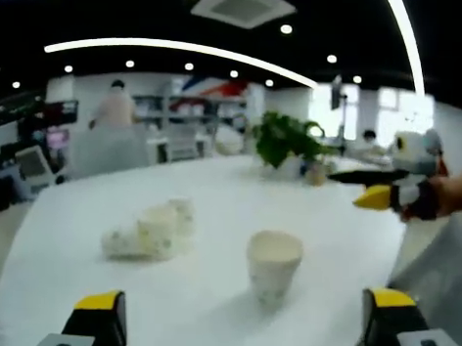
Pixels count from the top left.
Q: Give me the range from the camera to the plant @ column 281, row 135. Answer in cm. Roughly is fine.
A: Maybe 78 centimetres.
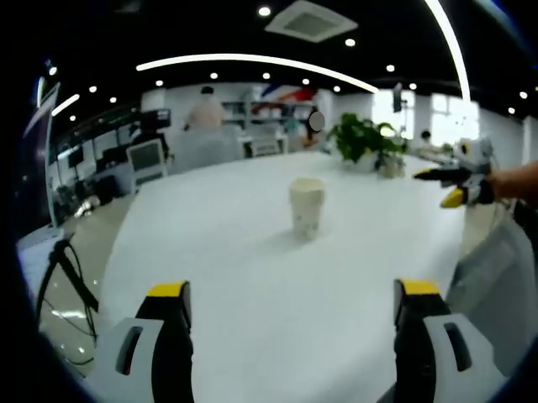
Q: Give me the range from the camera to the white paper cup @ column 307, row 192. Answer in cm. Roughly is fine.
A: Maybe 31 centimetres.
